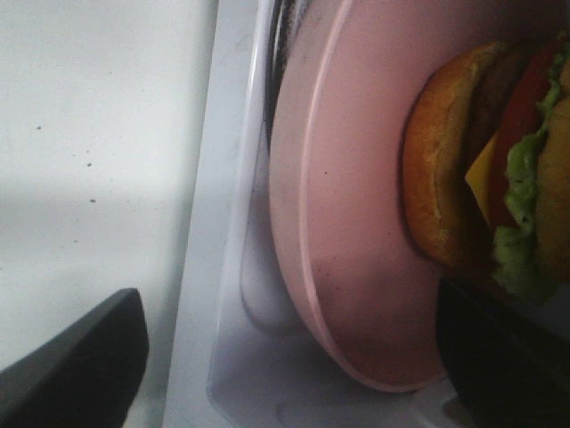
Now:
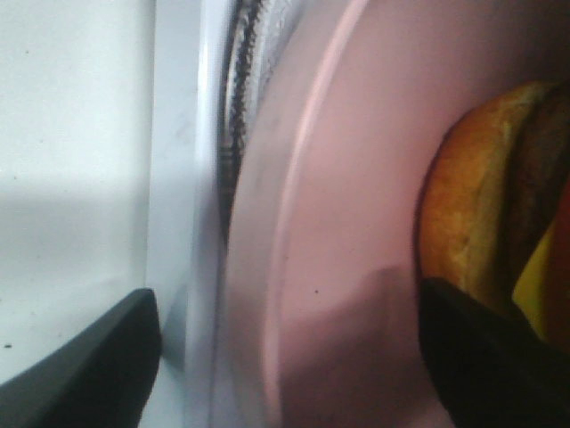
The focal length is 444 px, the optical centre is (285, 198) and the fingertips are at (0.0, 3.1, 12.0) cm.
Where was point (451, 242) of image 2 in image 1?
[427, 147]
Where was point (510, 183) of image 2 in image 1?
[473, 108]
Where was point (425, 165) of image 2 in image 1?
[412, 98]
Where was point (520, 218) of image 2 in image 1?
[477, 131]
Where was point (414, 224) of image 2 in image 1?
[400, 145]
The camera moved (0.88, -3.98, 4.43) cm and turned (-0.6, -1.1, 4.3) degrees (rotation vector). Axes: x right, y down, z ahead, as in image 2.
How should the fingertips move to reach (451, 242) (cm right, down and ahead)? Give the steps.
Match in image 1: (427, 147)
Lens distortion: small
With the camera's turn undone = (427, 147) rotated by (0.6, 1.1, -4.3) degrees = (432, 131)
Shift in y = 131 − 242 = -111 px
Pixels from centre = 131 − 198 = -67 px
Depth = (focal length × move down − pixels from centre × move ahead) ÷ shift = (444 × (-3.98) − (-67) × 4.43) ÷ (-111) = (-1767.12 − (-296.81)) ÷ (-111) = -1470.31 ÷ (-111) = 13.2 cm
Right of the camera = (x − centre x) × depth ÷ focal length = (451 − 285) × 13.2 ÷ 444 = 4.9 cm
Down from the camera = (y − centre y) × depth ÷ focal length = (242 − 198) × 13.2 ÷ 444 = 1.3 cm
From the fingertips = (right, down, depth) − fingertips = (4.9, 1.3, 13.2) − (0.0, 3.1, 12.0) = (4.9, -1.8, 1.2) cm
Would closing now pinch that exact spot? no
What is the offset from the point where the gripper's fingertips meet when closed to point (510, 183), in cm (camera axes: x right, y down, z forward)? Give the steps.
Match in image 1: (473, 108)
Lens distortion: small
With the camera's turn undone = (473, 108) rotated by (0.6, 1.1, -4.3) degrees = (476, 88)
Shift in y = 88 − 183 = -95 px
Pixels from centre = 88 − 198 = -110 px
Depth = (focal length × move down − pixels from centre × move ahead) ÷ shift = (444 × (-3.98) − (-110) × 4.43) ÷ (-95) = (-1767.12 − (-487.3)) ÷ (-95) = -1279.82 ÷ (-95) = 13.5 cm
Right of the camera = (x − centre x) × depth ÷ focal length = (510 − 285) × 13.5 ÷ 444 = 6.8 cm
Down from the camera = (y − centre y) × depth ÷ focal length = (183 − 198) × 13.5 ÷ 444 = -0.5 cm
From the fingertips = (right, down, depth) − fingertips = (6.8, -0.5, 13.5) − (0.0, 3.1, 12.0) = (6.8, -3.6, 1.5) cm
Would closing now pinch that exact spot? no
